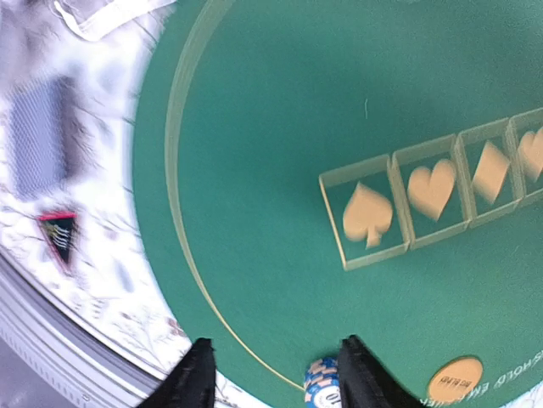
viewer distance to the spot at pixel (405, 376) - 0.179 meters
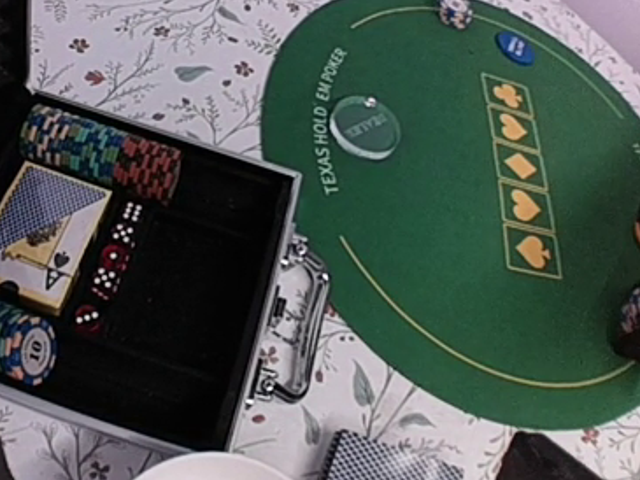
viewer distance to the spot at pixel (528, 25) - 0.660 meters
